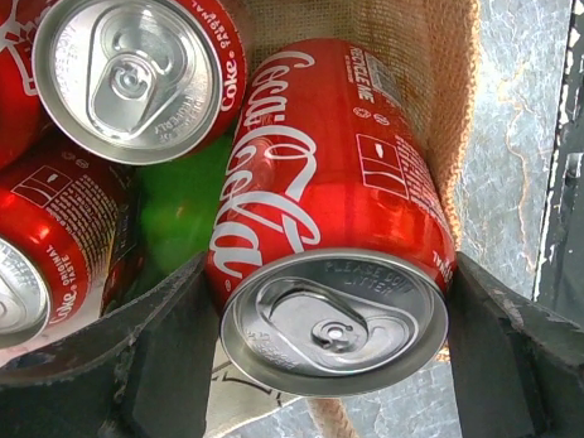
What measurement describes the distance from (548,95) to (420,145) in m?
0.18

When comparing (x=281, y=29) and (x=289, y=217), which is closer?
(x=289, y=217)

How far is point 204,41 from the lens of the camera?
0.470 ft

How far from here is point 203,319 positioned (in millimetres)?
123

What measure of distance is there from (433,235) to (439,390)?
337 mm

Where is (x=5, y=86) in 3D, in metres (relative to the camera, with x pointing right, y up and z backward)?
(-0.084, 0.039, -0.151)

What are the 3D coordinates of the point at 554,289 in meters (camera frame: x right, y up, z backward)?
(0.200, -0.054, -0.360)

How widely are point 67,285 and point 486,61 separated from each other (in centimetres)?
23.8

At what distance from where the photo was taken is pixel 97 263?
0.19 m

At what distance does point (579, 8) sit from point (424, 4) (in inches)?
7.33

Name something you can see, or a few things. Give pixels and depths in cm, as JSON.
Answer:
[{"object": "tan bag", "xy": [434, 58], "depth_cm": 13.6}]

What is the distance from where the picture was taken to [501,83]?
276 mm

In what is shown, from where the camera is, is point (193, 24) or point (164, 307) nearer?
point (164, 307)

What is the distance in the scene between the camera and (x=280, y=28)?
9.84 inches

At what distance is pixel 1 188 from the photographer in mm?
174

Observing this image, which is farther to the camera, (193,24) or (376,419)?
(376,419)

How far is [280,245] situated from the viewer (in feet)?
0.35

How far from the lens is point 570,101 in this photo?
28.5 centimetres
